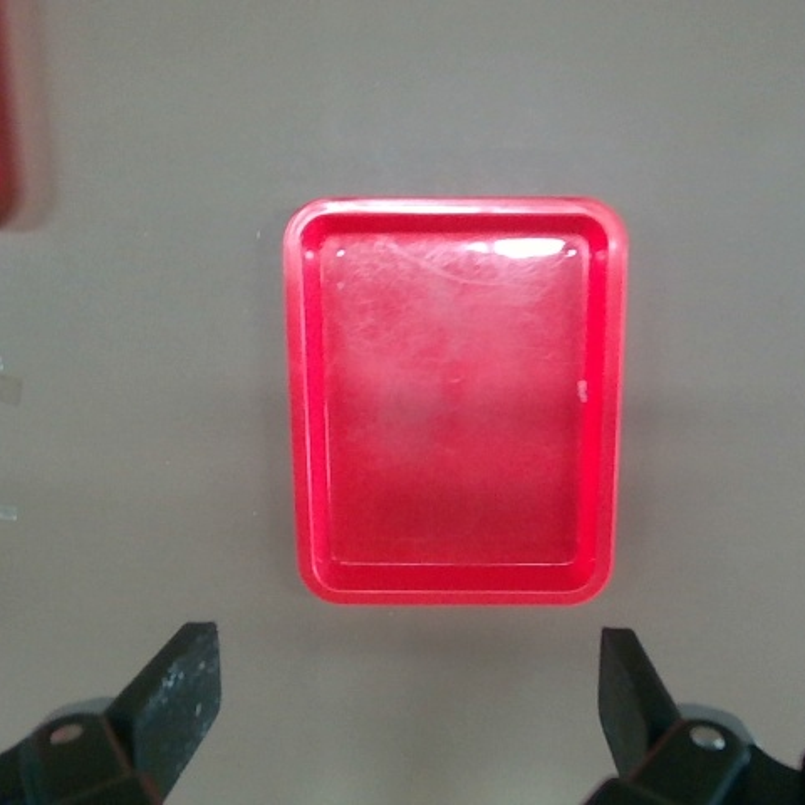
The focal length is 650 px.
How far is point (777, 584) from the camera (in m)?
0.577
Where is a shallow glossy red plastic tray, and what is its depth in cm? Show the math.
Position in the image: (457, 322)
Opposite edges: (455, 200), (455, 602)
Span in the image = 602 - 200 = 402 px
Physical span ~ 33.0 cm
Depth = focal length * physical span / span in the image = 650 * 33.0 / 402 = 53.4 cm
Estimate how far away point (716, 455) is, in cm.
55.8
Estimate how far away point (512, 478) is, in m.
0.560
